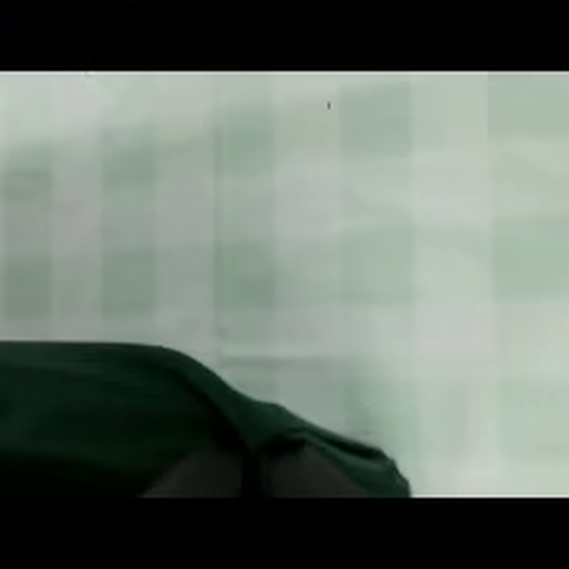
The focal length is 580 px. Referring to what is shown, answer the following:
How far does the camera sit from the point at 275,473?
0.15 meters

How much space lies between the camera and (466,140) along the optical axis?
312mm

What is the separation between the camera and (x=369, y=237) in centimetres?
32.9

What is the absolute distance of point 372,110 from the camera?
329 millimetres

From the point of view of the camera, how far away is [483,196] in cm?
31.0

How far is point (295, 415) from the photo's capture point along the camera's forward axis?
1.109 feet

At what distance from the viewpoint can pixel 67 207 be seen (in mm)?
395

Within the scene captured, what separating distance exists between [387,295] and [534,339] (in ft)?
0.25

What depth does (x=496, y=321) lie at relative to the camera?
30.5 cm

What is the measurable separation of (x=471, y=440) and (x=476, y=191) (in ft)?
0.43

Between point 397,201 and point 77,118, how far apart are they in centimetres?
22.1

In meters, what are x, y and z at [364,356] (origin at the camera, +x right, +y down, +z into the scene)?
(0.066, 0.023, 0.326)

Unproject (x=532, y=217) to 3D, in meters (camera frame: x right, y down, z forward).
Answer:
(0.147, -0.051, 0.301)

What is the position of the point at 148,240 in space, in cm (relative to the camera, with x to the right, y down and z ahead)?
(-6.3, -4.9, 37.5)

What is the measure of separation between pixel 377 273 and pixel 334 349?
0.05 metres

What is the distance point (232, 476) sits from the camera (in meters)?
0.15

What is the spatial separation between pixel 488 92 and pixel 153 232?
8.22 inches

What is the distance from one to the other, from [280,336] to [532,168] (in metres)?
0.16

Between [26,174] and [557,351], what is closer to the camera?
[557,351]
